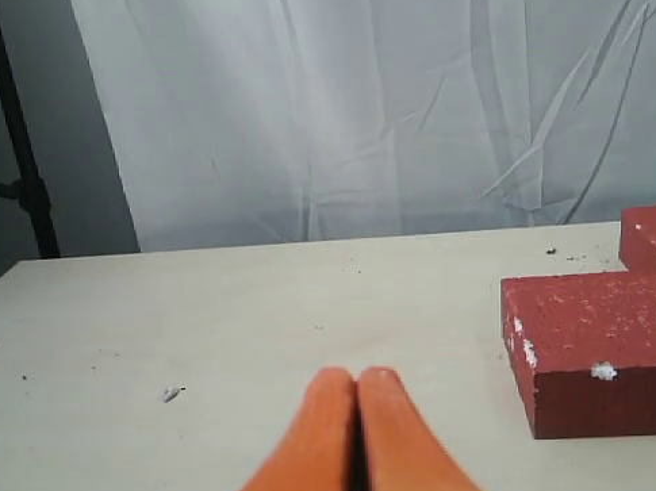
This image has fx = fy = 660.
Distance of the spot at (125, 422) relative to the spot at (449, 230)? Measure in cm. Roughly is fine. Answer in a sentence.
That's roughly 42cm.
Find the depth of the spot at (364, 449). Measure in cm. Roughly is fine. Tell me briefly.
Around 9cm.
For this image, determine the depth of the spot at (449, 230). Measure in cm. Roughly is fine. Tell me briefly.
Approximately 75cm.
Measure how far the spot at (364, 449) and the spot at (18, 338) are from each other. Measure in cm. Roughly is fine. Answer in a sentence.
I'd say 58cm.
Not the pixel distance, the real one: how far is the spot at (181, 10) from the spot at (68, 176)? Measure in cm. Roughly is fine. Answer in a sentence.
That's roughly 25cm.
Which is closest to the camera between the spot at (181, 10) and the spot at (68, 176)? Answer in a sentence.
The spot at (181, 10) is closest.
